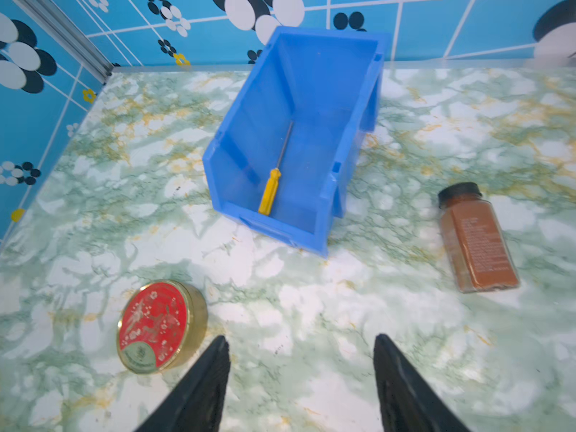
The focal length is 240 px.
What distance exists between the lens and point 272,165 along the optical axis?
14.85 inches

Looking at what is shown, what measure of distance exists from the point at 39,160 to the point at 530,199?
89.6 centimetres

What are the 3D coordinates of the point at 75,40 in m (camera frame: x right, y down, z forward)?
(-0.478, -0.370, 0.547)

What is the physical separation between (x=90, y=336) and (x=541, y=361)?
538 mm

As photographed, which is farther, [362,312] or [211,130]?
[211,130]

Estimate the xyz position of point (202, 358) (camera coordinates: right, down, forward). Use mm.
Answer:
(-28, 44, 82)

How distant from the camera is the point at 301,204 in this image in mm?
341

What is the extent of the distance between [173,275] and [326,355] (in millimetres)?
231

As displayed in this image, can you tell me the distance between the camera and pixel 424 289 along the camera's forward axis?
0.904 feet

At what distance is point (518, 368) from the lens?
23.4 cm

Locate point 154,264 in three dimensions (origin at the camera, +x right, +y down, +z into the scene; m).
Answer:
(-0.197, 0.067, 0.366)

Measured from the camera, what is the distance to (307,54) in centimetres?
32.4

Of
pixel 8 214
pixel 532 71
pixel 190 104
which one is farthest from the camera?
pixel 8 214

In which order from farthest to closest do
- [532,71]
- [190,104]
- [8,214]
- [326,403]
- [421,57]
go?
[8,214] > [190,104] > [421,57] > [532,71] > [326,403]

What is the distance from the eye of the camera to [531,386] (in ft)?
0.749

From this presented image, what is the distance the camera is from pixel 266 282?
318 millimetres

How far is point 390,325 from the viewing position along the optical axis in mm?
271

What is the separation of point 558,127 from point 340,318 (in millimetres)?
368

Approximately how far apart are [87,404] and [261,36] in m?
0.590

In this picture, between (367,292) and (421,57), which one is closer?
(367,292)

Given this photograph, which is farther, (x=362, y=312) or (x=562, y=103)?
(x=562, y=103)

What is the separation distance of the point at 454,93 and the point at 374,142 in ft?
0.459

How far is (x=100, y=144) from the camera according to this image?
0.484 m
